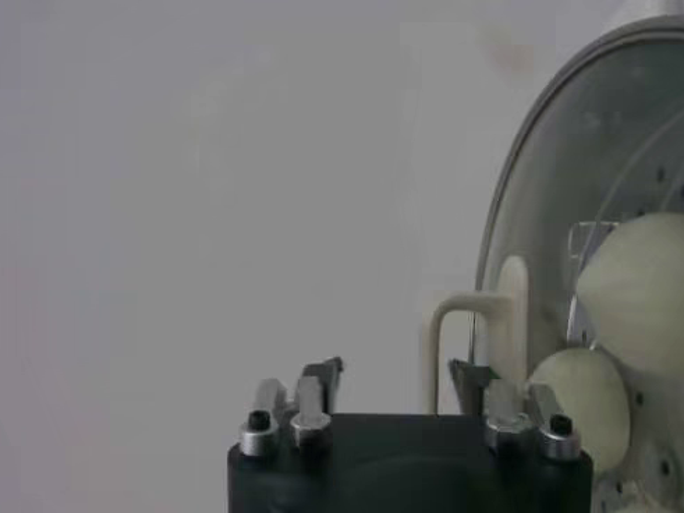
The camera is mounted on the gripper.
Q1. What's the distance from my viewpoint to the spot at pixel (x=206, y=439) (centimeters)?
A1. Roughly 50.0 cm from the viewpoint.

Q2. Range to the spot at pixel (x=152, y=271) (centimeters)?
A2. Looks like 52.3 cm.

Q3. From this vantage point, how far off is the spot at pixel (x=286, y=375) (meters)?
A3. It's roughly 0.505 m from the lens.

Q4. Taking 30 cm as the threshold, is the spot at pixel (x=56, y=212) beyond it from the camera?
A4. Yes.

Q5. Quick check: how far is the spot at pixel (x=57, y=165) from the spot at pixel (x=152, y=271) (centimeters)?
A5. Around 16.1 cm, point to point.

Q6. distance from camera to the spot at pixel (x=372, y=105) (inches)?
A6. It's about 21.2 in away.

